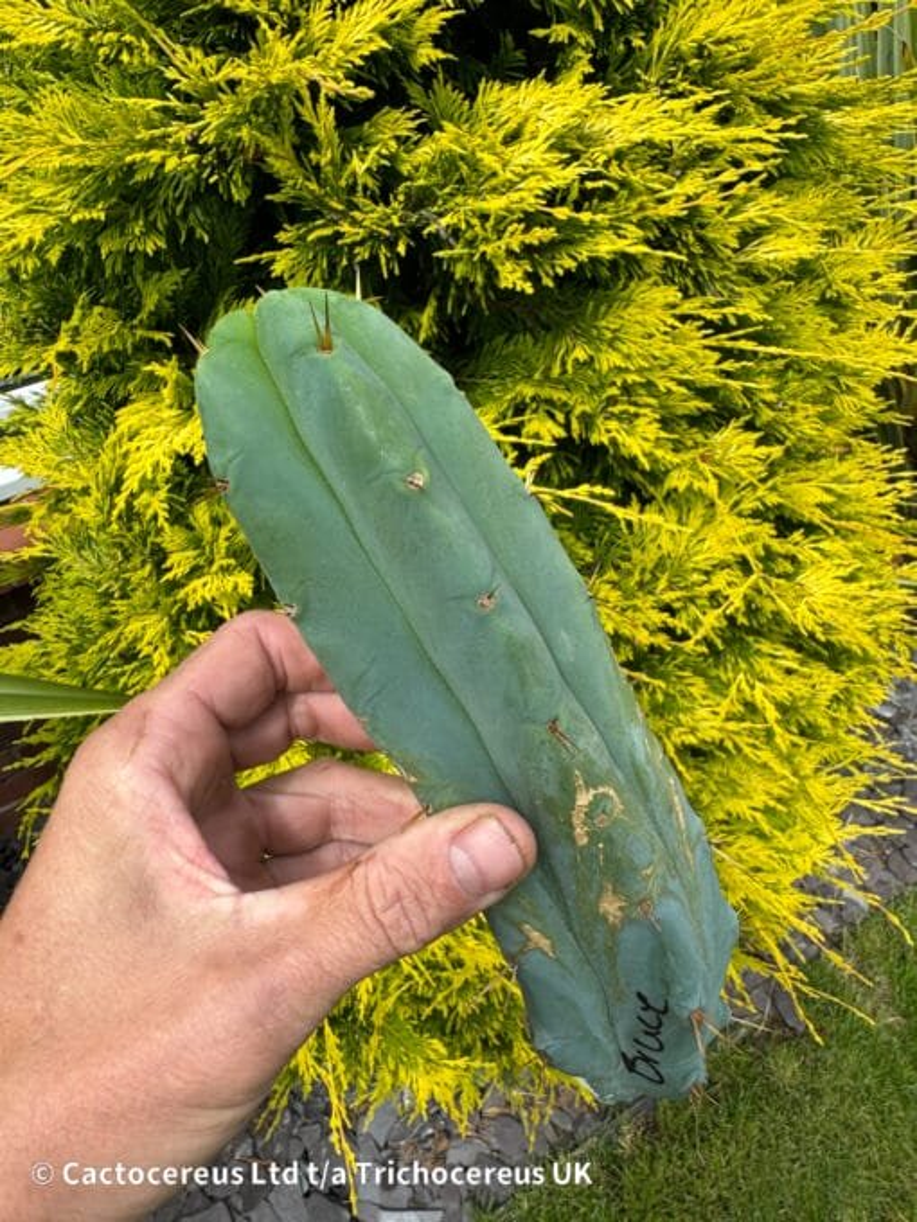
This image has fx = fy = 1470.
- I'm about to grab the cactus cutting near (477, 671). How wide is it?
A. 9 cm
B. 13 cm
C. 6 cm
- C. 6 cm
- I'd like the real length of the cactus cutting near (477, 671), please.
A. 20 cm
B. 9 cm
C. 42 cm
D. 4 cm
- A. 20 cm
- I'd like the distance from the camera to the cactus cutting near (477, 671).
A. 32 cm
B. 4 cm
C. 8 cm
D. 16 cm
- A. 32 cm
